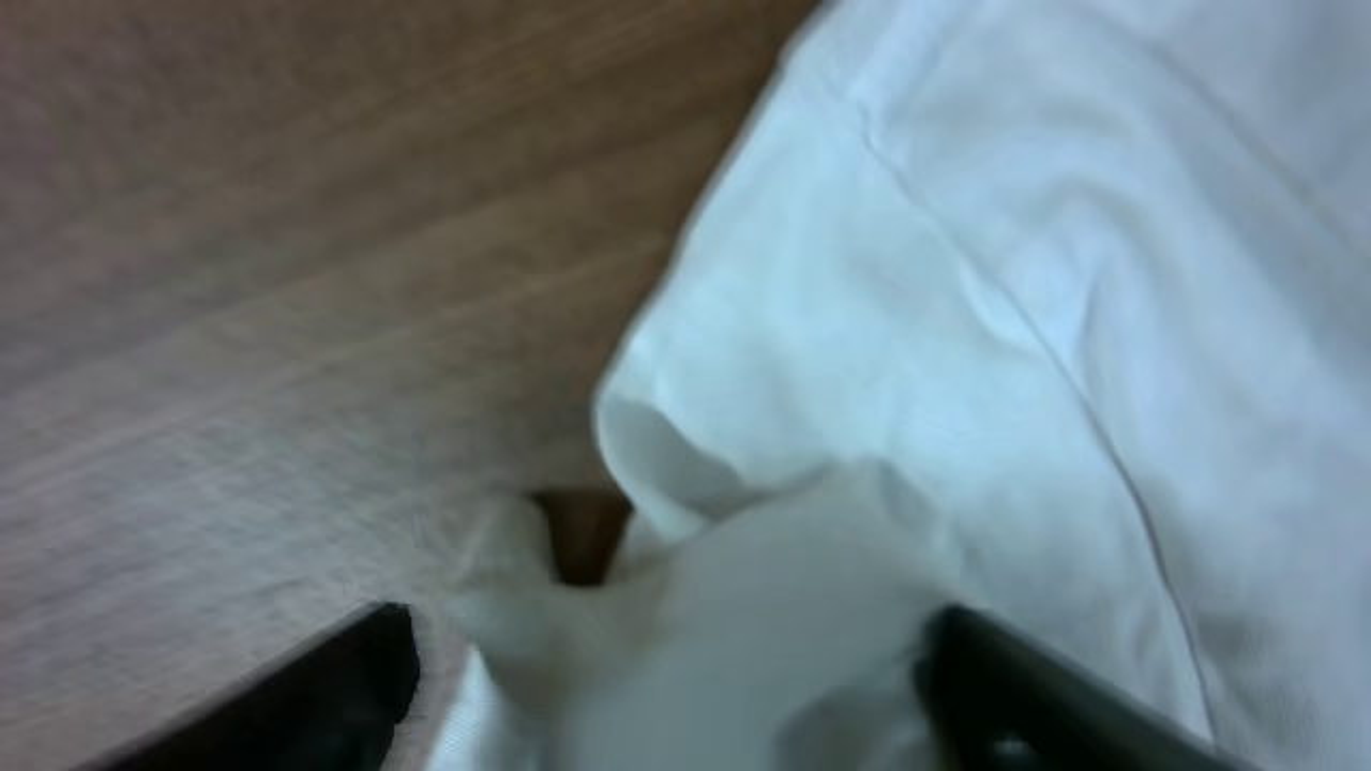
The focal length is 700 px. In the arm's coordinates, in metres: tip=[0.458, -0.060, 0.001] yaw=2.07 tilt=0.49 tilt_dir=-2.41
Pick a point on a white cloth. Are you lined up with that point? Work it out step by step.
White cloth: pixel (988, 392)
Where the gripper would land: (677, 638)
Offset right in the picture ≈ 0.043 m
Offset up in the picture ≈ 0.033 m
Picture right, in the arm's axes = (cos(yaw), sin(yaw)) = (cos(2.07), sin(2.07)) = (-0.479, 0.878)
Picture up, in the arm's axes = (-sin(yaw), cos(yaw)) = (-0.878, -0.479)
Move = offset right * picture right + offset up * picture up = 0.043 * (-0.479, 0.878) + 0.033 * (-0.878, -0.479) = (-0.050, 0.022) m
Goal = tip + move = (0.458, -0.060) + (-0.050, 0.022) = (0.408, -0.038) m
Length of the move = sqrt((-0.050)^2 + 0.022^2) = 0.055 m
Lined up (within 0.02 m)? 0.055 >= 0.02, so no
